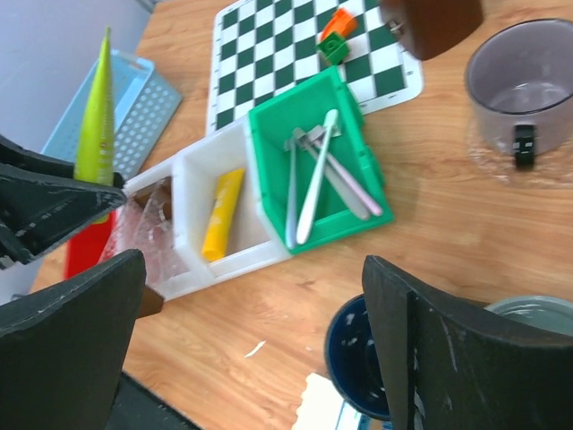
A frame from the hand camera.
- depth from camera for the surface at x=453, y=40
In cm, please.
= 44.9
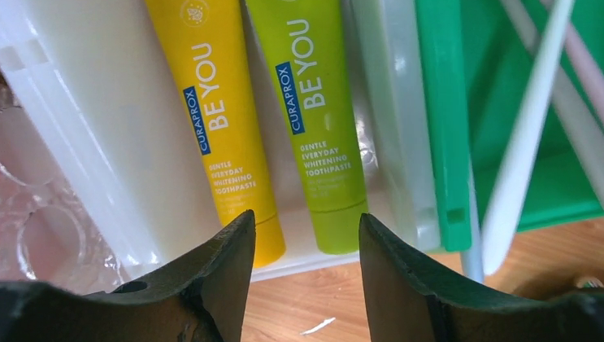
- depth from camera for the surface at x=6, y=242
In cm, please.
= 14.2
